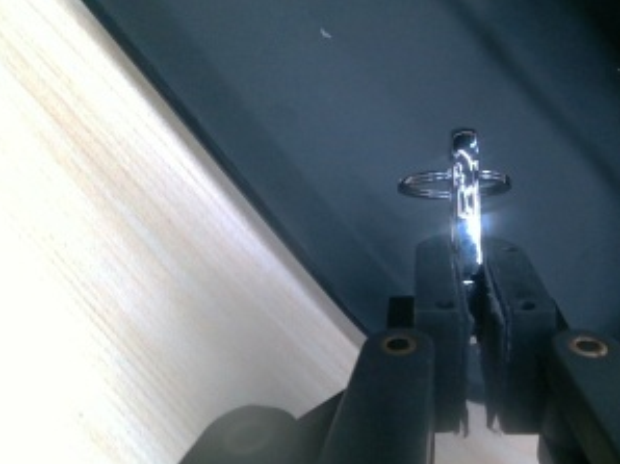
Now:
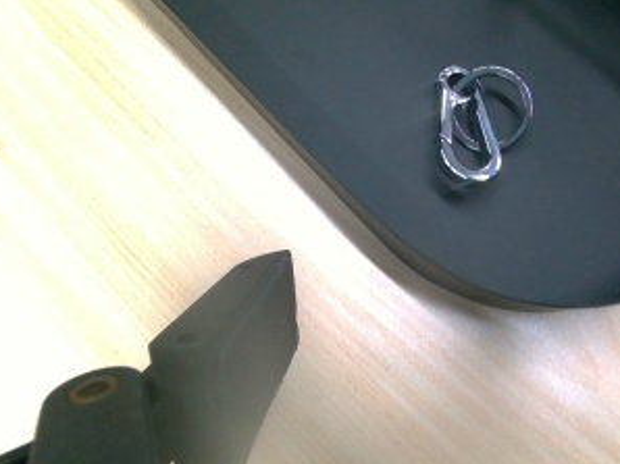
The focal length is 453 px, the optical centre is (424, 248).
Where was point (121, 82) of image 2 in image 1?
[86, 123]
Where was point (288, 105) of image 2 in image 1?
[265, 163]
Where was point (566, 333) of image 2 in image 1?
hidden
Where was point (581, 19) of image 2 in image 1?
[568, 92]
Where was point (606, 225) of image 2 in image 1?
[567, 306]
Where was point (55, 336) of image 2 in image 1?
[15, 394]
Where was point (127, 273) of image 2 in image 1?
[93, 333]
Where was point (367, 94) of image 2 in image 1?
[347, 157]
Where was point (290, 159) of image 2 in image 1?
[265, 221]
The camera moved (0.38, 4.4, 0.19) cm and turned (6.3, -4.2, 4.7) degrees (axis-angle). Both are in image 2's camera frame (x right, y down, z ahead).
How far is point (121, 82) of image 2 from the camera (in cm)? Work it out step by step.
Match in image 1: (86, 123)
Lens distortion: small
Corrected for the turn = (86, 123) rotated by (-6.3, 4.2, -4.7) degrees = (135, 205)
Parallax in y = 205 - 82 = 123 px
Pixels from centre = 205 - 248 = -43 px
Depth = (focal length · move down - pixels from centre · move ahead) / parallax = (453 · 4.4 - (-43) · 0.19) / 123 = (1993.2 - (-8.17)) / 123 = 2001.37 / 123 = 16.3 cm
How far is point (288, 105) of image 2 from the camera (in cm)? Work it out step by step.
Match in image 1: (265, 163)
Lens distortion: small
Corrected for the turn = (265, 163) rotated by (-6.3, 4.2, -4.7) degrees = (299, 226)
Parallax in y = 226 - 105 = 121 px
Pixels from centre = 226 - 248 = -22 px
Depth = (focal length · move down - pixels from centre · move ahead) / parallax = (453 · 4.4 - (-22) · 0.19) / 121 = (1993.2 - (-4.18)) / 121 = 1997.38 / 121 = 16.5 cm
